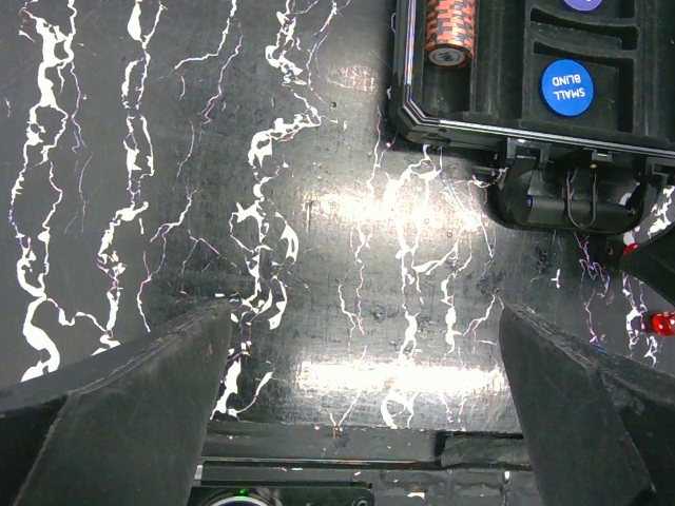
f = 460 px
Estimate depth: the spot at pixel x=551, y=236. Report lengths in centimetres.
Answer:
Around 37.7 cm
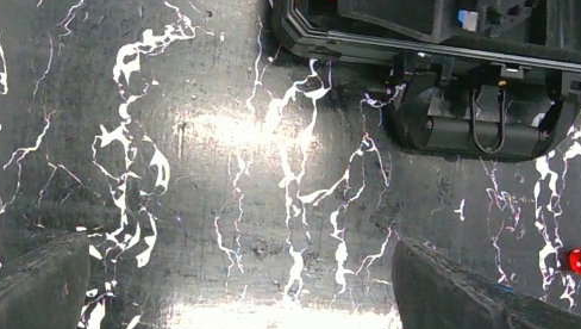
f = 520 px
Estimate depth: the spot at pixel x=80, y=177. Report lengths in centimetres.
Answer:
Around 32.7 cm
